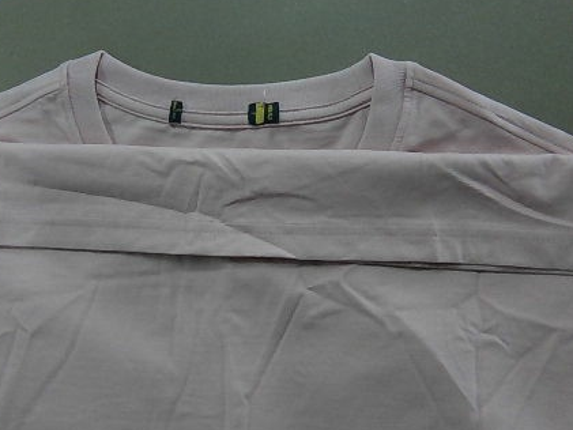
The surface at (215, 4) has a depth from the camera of 13.8 inches.
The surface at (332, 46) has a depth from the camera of 13.3 inches.
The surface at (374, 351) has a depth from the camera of 12.7 inches.
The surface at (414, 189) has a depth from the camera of 12.8 inches.
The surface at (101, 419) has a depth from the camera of 13.6 inches.
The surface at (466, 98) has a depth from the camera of 12.8 inches.
